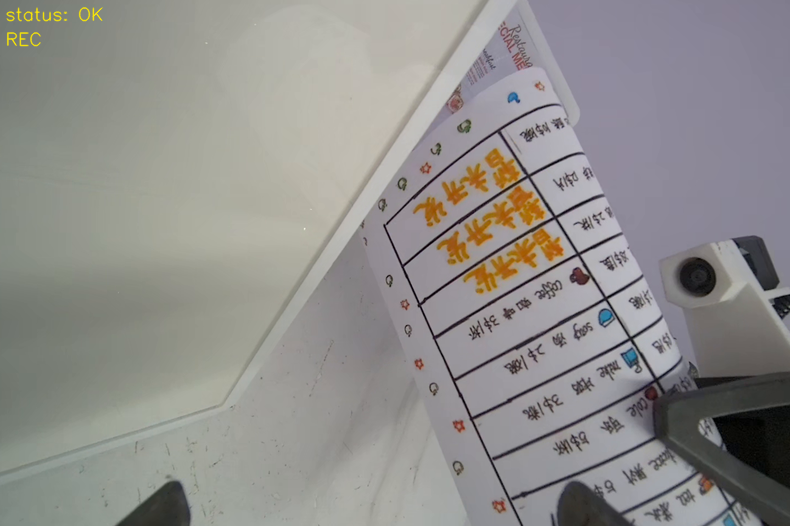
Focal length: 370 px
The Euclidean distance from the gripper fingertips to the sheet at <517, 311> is 11.4 centimeters.
